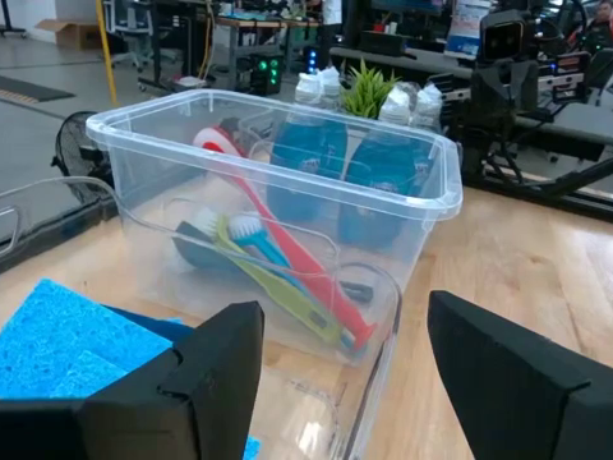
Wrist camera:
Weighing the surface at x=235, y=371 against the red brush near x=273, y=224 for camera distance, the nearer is the surface at x=235, y=371.
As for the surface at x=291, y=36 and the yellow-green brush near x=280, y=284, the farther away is the surface at x=291, y=36.
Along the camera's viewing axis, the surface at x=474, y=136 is 69.3cm out.
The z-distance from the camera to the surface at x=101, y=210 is 46.9cm.
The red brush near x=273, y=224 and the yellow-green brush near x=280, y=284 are 4.9cm apart.
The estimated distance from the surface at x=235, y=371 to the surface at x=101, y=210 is 45.0cm.
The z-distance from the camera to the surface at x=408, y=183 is 41.5cm.
